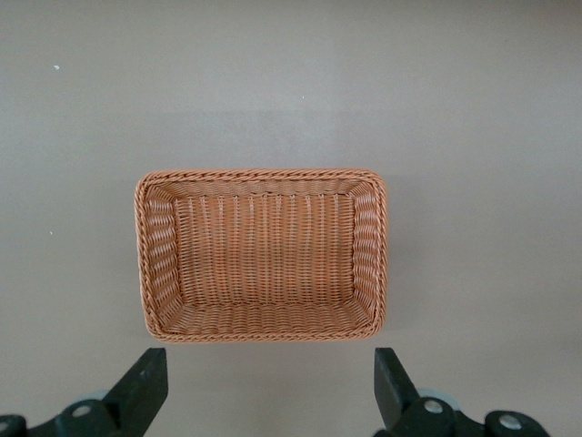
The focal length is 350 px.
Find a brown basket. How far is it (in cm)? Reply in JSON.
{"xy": [264, 179], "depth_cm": 47.4}
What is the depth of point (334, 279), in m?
0.551
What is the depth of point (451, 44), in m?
0.515
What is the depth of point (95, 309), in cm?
55.1
